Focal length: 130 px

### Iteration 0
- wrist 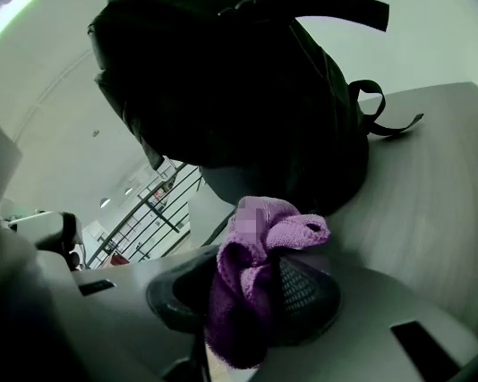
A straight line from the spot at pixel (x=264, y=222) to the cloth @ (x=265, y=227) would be 0.003 m long.
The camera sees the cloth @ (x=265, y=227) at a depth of 0.097 m.
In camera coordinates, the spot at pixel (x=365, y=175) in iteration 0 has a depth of 0.174 m.

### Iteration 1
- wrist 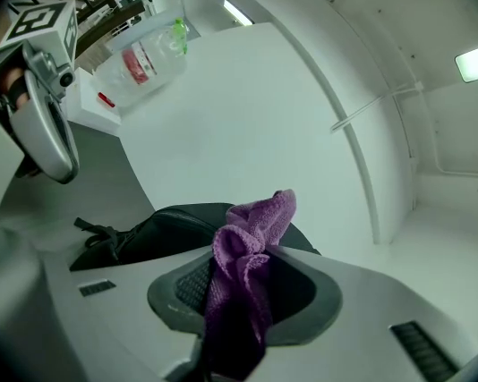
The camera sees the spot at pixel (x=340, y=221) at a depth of 0.868 m.
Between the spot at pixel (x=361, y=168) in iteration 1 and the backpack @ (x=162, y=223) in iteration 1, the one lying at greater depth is the spot at pixel (x=361, y=168) in iteration 1.
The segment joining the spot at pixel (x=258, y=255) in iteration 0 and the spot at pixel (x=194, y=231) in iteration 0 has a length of 0.456 m.
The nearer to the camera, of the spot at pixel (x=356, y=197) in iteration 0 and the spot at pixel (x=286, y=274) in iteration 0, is the spot at pixel (x=286, y=274) in iteration 0.
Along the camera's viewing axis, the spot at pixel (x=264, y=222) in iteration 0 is 0.098 m out.
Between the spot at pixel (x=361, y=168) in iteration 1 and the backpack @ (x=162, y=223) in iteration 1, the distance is 1.266 m.
